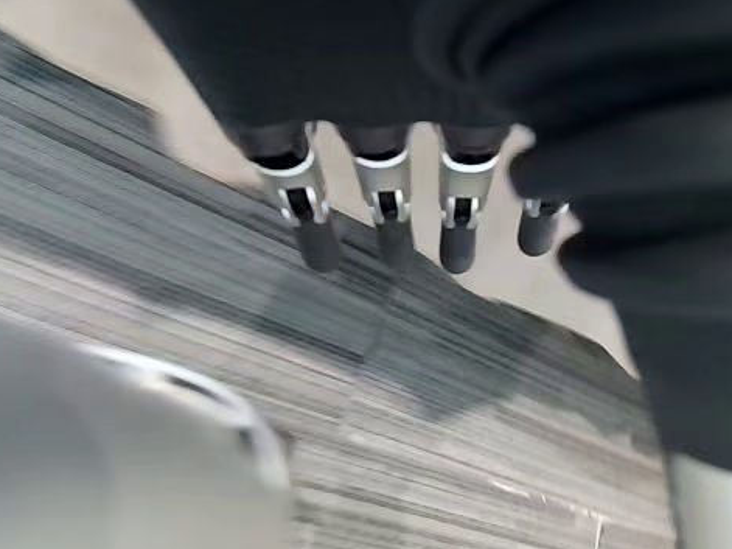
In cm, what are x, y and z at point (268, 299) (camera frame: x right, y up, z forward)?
(-10.4, -2.8, 52.5)

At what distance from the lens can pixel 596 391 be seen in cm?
64.9

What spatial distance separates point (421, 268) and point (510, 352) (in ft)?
0.562

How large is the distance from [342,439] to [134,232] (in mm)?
302

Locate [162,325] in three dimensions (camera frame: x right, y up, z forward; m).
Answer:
(-0.197, -0.052, 0.490)

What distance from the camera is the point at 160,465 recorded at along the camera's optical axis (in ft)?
0.664

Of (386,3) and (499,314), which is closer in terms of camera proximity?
(386,3)

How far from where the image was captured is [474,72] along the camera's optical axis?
6.6 cm

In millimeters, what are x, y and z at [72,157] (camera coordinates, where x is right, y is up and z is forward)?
(-274, 108, 494)

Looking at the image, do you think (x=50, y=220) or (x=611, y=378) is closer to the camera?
(x=50, y=220)

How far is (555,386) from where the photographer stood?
2.064ft

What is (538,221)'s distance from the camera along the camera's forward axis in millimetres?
131

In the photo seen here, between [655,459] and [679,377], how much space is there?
0.782 meters

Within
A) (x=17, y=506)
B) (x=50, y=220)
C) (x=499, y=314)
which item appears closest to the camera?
(x=17, y=506)

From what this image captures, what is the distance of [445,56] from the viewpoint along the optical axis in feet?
0.217

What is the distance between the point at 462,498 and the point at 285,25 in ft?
1.959

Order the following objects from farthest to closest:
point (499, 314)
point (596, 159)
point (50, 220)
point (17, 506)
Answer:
point (499, 314), point (50, 220), point (17, 506), point (596, 159)

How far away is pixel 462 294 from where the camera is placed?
0.602 meters

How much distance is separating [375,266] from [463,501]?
1.029 ft

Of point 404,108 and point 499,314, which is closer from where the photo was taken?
point 404,108

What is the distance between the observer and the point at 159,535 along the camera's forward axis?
0.185 meters

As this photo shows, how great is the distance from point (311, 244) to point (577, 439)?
2.037 feet

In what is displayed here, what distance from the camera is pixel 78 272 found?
0.477 m
